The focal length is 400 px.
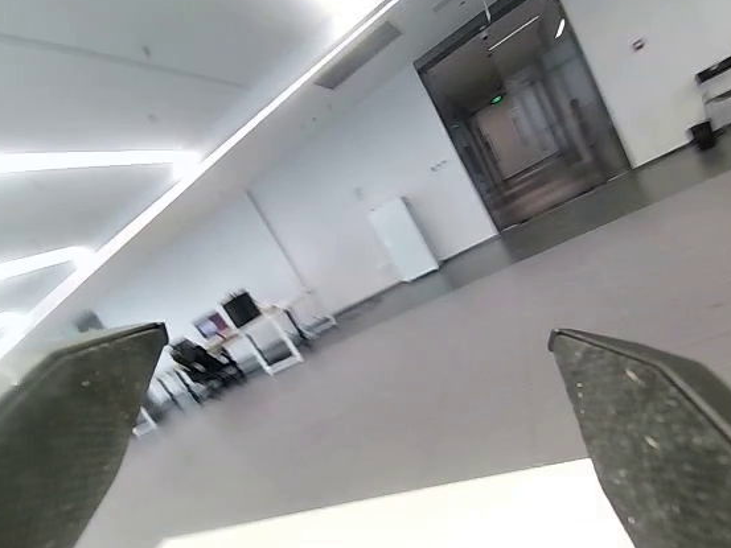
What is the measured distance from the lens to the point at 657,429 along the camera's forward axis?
6.1 cm

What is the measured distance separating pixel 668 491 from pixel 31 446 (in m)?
0.096

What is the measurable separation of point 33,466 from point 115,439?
18 millimetres

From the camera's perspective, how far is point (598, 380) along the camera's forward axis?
3.02 inches

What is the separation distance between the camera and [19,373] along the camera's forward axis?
5.9 cm

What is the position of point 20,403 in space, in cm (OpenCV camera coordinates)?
(-5.0, 1.9, 5.6)

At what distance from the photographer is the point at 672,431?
5.9 cm

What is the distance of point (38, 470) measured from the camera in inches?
2.27

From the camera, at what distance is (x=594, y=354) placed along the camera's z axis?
78 millimetres

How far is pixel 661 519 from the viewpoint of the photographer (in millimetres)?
60

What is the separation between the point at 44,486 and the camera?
58mm

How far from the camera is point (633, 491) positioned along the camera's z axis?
6.6cm

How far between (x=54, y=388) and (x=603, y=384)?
0.312ft

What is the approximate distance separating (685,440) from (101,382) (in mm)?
95

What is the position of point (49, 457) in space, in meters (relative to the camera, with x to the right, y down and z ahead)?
(-0.049, 0.029, 0.060)

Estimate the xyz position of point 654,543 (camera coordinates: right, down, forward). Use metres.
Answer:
(0.047, 0.044, 0.061)
